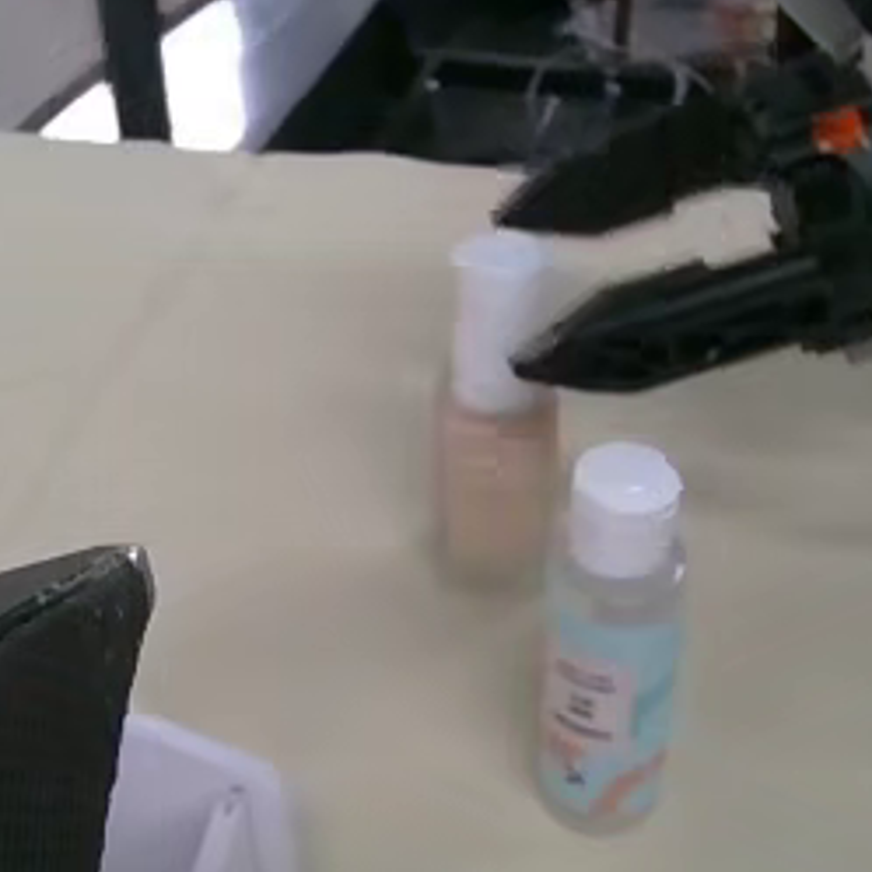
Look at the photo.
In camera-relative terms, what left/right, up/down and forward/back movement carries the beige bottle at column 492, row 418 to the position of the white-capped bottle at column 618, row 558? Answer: 2.7 cm right / 3.3 cm down / 7.5 cm back
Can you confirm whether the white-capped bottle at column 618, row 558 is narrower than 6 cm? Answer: yes
